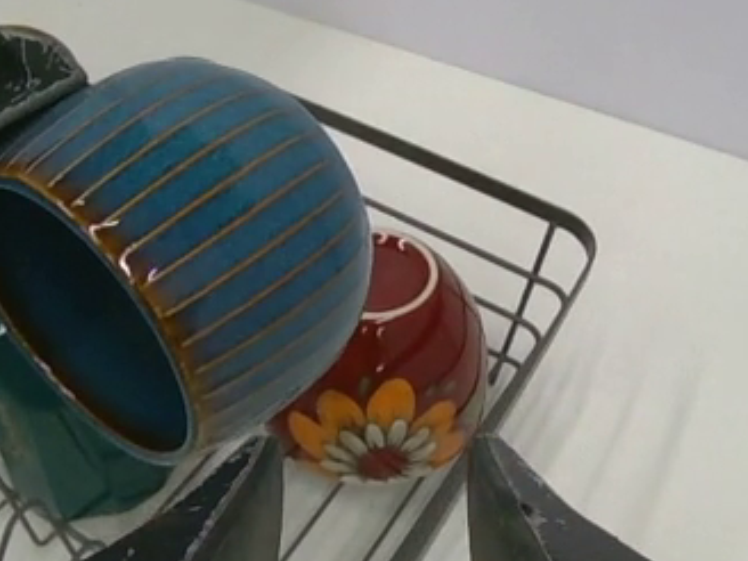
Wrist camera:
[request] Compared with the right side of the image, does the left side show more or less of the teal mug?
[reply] More.
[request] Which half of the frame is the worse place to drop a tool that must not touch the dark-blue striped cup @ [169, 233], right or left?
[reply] Left.
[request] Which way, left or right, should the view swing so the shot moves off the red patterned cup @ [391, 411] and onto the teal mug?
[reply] Left.
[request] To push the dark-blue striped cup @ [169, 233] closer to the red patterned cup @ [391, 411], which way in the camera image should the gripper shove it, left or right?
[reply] Right.
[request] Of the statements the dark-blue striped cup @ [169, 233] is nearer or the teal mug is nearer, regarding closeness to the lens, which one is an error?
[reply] The teal mug is nearer.
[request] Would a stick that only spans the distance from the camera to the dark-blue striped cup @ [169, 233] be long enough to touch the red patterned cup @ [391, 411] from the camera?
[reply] No.
